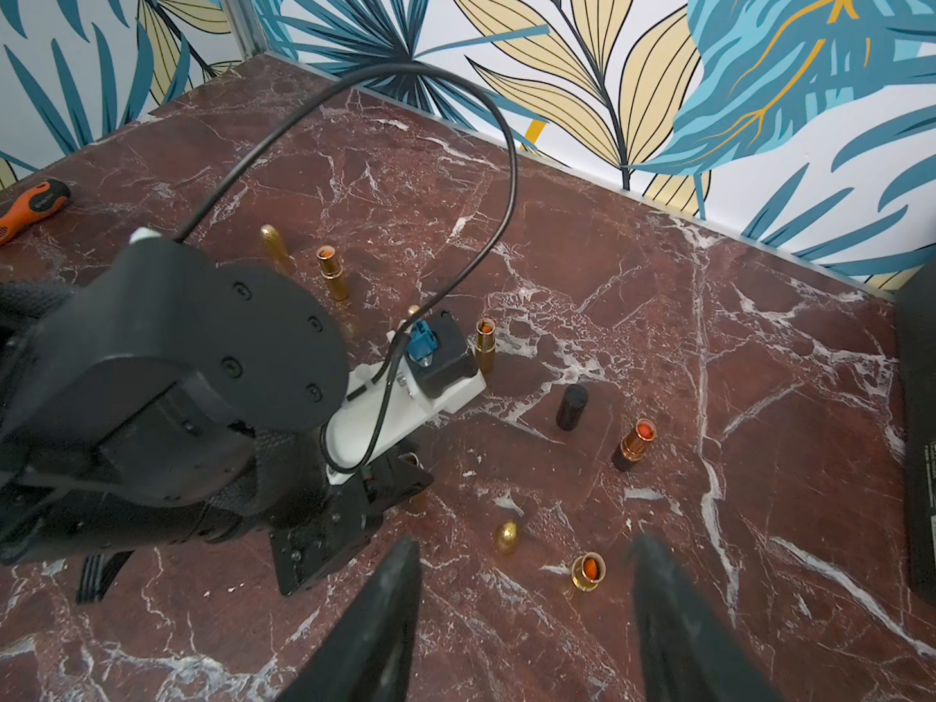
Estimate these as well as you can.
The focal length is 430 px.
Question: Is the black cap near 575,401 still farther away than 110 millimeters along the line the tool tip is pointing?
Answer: yes

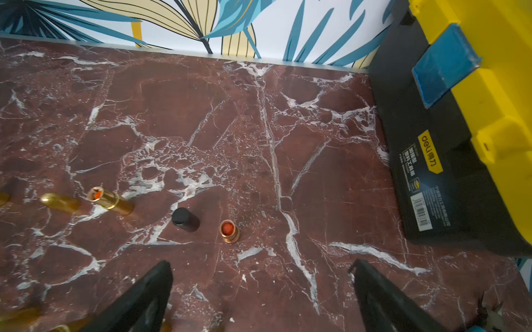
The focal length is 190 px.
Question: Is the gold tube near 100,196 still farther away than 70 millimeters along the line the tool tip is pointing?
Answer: yes

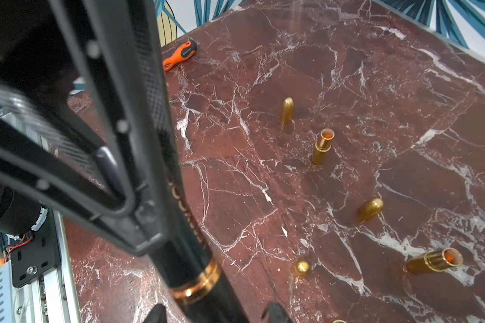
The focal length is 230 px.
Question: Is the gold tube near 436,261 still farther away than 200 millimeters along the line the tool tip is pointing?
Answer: no

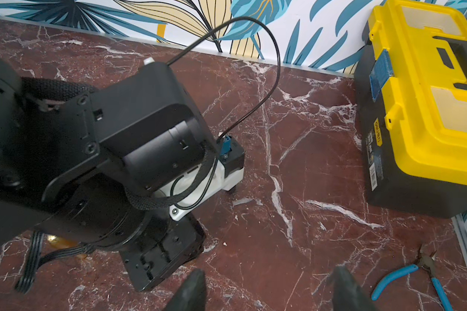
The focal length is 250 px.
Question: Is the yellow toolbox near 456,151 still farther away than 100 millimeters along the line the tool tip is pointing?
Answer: yes

